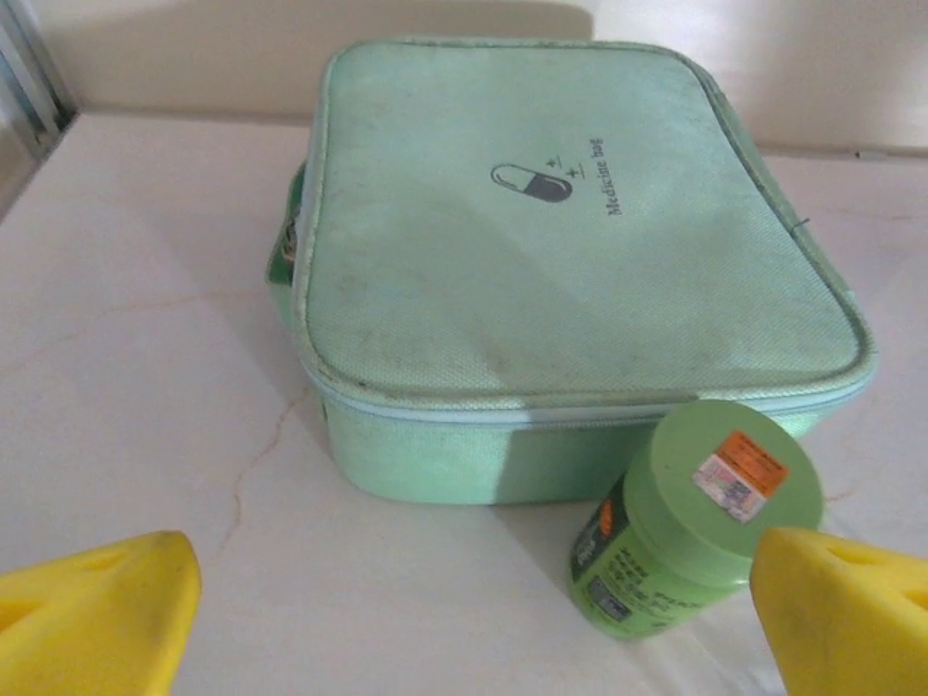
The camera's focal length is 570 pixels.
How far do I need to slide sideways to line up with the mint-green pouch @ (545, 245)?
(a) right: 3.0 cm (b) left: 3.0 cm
a
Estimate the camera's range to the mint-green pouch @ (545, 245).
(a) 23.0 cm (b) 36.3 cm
a
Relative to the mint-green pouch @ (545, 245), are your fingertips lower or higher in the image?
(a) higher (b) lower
b
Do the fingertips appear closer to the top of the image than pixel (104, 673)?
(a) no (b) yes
b
